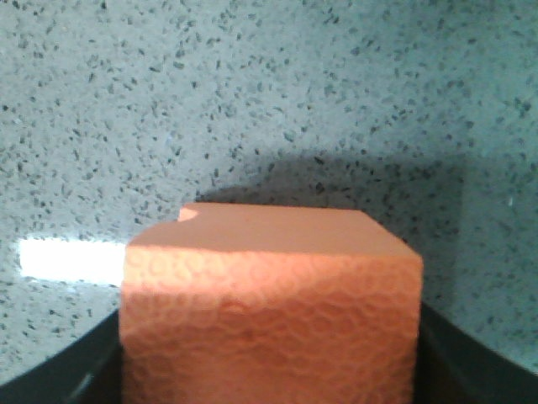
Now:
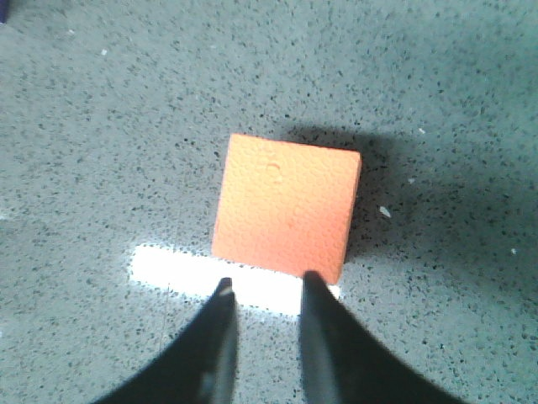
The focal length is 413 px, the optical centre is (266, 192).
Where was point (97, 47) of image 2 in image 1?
out of view
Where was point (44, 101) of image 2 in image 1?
out of view
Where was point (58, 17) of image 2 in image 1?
out of view
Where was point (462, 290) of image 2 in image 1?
out of view
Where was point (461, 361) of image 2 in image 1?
out of view
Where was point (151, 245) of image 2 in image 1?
out of view
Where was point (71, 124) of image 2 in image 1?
out of view
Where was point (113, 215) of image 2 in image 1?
out of view
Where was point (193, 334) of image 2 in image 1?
on the gripper
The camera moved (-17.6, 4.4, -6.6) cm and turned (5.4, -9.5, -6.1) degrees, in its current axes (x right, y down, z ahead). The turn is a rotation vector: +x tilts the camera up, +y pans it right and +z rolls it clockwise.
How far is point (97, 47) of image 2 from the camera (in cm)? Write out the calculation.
Same point in image 1: out of view, so can't triangulate
Depth by eye ≈ 27.6 cm
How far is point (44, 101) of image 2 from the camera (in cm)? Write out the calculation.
Same point in image 1: out of view, so can't triangulate
Depth by eye ≈ 28.5 cm
